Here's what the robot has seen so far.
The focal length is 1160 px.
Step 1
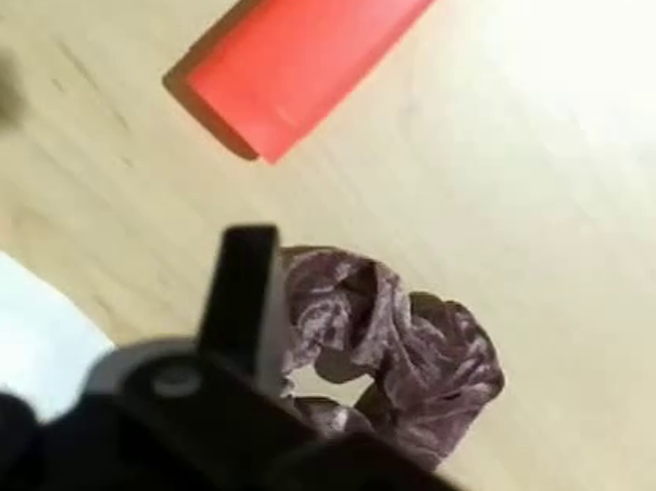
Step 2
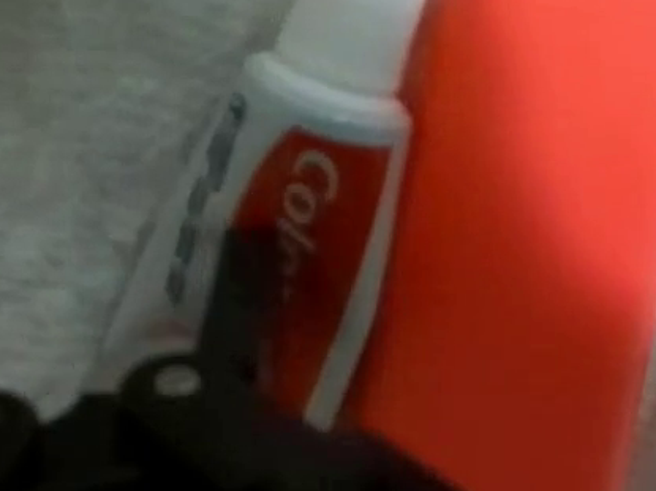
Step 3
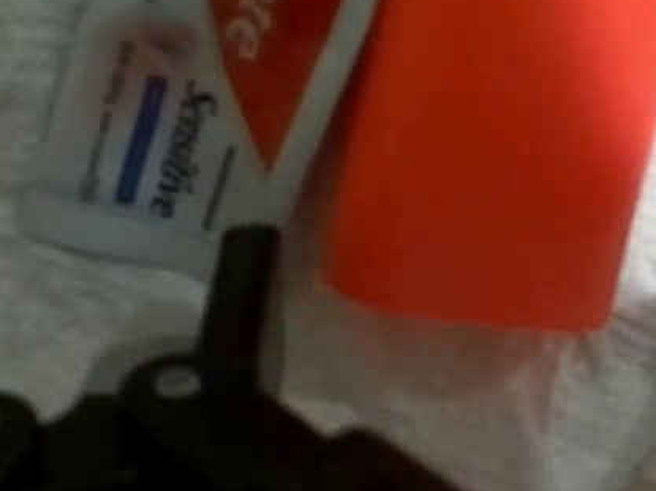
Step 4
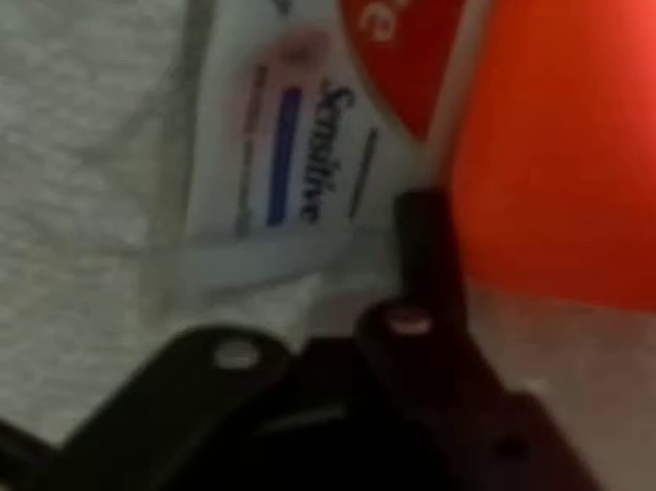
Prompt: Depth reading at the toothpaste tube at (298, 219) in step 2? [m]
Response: Around 0.159m.

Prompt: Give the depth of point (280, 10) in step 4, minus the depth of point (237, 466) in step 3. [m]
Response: 0.051m.

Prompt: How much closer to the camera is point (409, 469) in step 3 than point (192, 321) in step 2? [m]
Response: 0.076m.

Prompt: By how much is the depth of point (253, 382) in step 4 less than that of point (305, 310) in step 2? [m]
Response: 0.051m.

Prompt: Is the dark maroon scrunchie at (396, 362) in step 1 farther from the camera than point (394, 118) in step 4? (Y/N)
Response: Y.

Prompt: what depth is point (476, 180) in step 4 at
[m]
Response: Around 0.154m.

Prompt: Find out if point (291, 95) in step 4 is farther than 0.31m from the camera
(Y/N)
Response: N.

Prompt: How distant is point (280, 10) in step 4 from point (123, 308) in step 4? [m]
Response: Around 0.054m.

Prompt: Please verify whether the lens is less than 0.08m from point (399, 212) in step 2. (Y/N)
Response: N.

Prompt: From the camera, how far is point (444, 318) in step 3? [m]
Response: Around 0.163m.

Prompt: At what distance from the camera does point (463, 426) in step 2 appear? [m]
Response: Around 0.173m.

